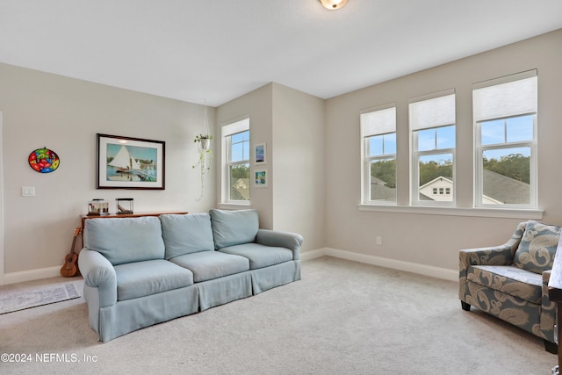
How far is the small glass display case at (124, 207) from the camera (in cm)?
428.5
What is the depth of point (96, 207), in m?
4.04
